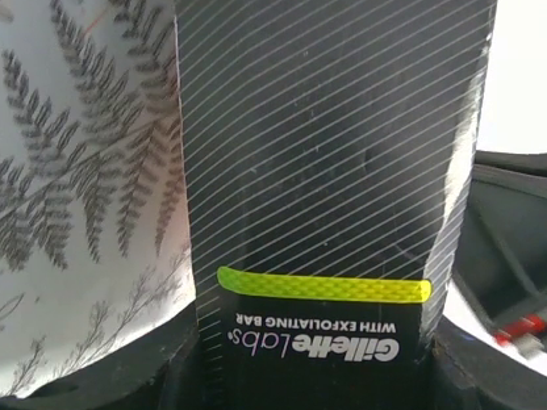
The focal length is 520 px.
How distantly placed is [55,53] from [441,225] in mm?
99

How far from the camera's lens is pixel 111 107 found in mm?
149

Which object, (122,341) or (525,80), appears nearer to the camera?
(122,341)

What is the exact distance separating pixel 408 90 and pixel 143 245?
125 millimetres

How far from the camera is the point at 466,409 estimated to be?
6.6cm

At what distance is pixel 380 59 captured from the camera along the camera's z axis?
8.0 centimetres

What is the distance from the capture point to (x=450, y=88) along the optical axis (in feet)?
0.26

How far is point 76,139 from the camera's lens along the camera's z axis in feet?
0.47

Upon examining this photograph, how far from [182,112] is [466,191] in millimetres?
49

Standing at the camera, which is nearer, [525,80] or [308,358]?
[308,358]

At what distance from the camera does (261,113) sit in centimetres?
8.4

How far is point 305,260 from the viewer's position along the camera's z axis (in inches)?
3.46

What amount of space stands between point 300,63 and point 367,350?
5.0 centimetres

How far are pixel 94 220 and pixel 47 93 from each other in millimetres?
42

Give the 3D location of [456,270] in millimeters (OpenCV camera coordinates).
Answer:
(76, 27, 208)

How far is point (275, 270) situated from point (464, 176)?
3.6 cm

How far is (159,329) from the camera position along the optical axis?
0.346 feet

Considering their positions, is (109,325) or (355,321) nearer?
(355,321)

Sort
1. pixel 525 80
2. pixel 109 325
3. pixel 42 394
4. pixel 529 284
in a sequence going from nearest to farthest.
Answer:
pixel 42 394
pixel 109 325
pixel 529 284
pixel 525 80

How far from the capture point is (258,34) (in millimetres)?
81

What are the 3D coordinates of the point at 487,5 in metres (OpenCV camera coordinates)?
(0.033, -0.031, 0.078)

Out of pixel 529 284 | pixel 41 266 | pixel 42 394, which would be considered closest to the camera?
pixel 42 394

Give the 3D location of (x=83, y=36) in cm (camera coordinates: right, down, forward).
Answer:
(-4.7, -4.2, 13.4)
